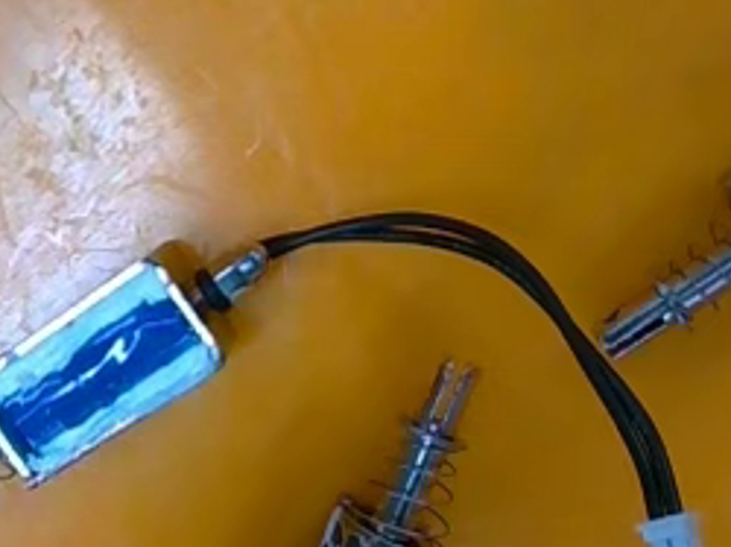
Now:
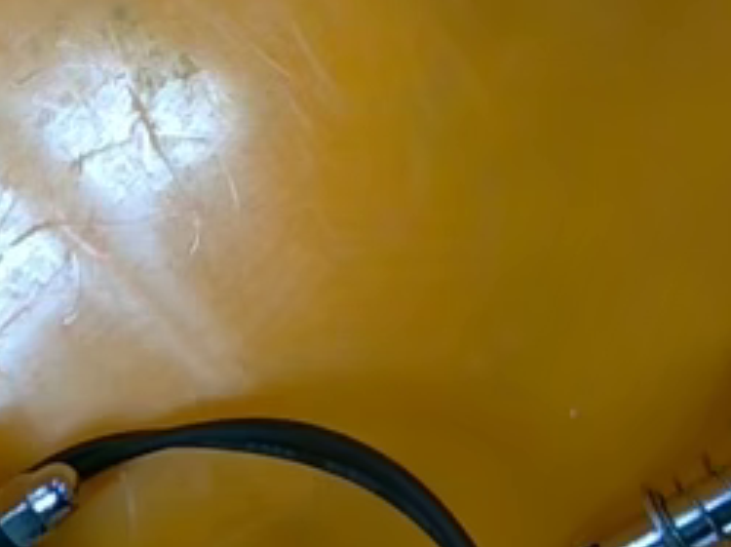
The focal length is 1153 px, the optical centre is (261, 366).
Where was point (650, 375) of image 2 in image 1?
[651, 193]
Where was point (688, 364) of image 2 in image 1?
[677, 185]
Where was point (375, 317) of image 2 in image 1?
[464, 152]
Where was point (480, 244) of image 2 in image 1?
[537, 100]
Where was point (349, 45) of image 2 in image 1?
out of view
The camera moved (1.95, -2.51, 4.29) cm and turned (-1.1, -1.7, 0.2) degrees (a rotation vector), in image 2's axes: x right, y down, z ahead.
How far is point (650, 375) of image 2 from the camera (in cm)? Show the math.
Same point in image 1: (651, 193)
Lens distortion: small
With the camera's turn undone = (651, 193) rotated by (1.1, 1.7, -0.2) degrees = (690, 167)
Disparity in y = 167 - 375 = -208 px
Pixels from centre = 167 - 366 = -199 px
Depth = (focal length * move down - pixels from centre * move ahead) / disparity = (1153 * (-2.51) - (-199) * 4.29) / (-208) = (-2894.03 - (-853.71)) / (-208) = -2040.32 / (-208) = 9.8 cm
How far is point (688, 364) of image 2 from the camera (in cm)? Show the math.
Same point in image 1: (677, 185)
Lens distortion: small
With the camera's turn undone = (677, 185) rotated by (1.1, 1.7, -0.2) degrees = (717, 159)
Disparity in y = 159 - 364 = -205 px
Pixels from centre = 159 - 366 = -207 px
Depth = (focal length * move down - pixels from centre * move ahead) / disparity = (1153 * (-2.51) - (-207) * 4.29) / (-205) = (-2894.03 - (-888.03)) / (-205) = -2006 / (-205) = 9.8 cm
